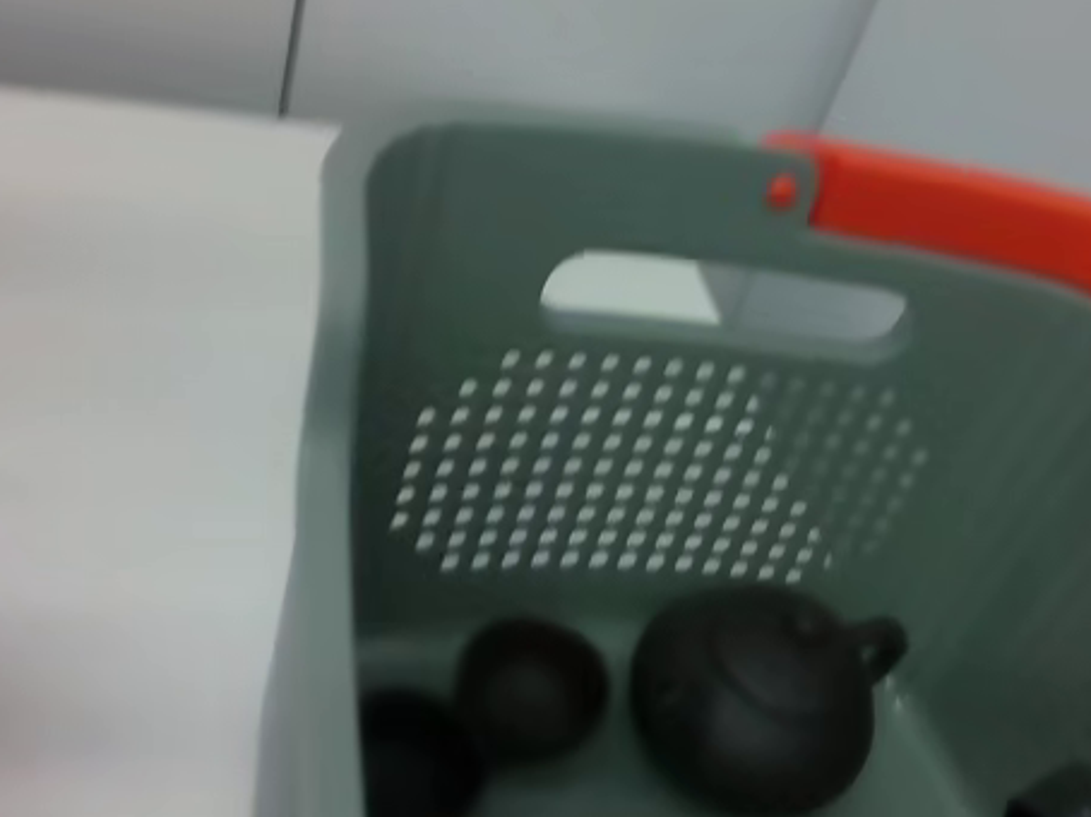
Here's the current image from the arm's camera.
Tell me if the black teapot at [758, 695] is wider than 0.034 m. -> Yes.
